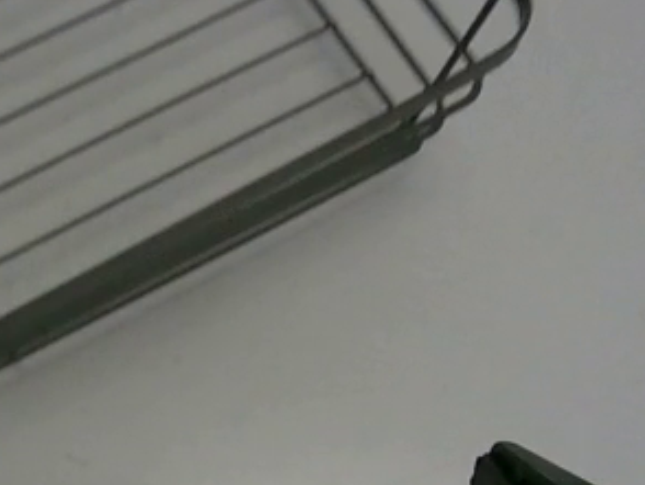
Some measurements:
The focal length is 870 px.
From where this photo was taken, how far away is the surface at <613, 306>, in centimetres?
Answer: 37.6 centimetres.
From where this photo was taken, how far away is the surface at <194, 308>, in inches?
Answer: 14.1 inches.
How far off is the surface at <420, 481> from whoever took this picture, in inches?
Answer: 13.3 inches.
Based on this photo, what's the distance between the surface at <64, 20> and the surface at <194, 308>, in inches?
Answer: 6.2 inches.
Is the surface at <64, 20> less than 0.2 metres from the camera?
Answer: Nope.
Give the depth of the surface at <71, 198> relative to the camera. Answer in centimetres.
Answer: 37.2 centimetres.
